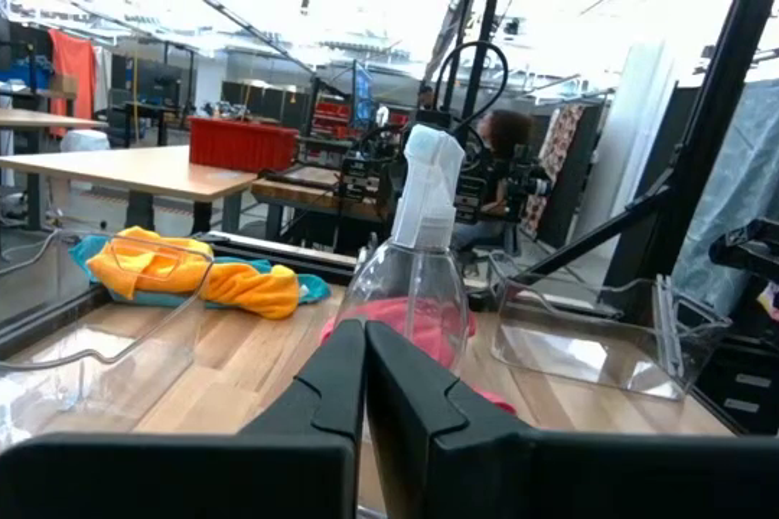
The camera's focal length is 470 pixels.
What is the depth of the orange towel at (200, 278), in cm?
59.4
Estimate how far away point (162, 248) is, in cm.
61.1
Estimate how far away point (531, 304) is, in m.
0.597
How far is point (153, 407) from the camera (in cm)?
39.9
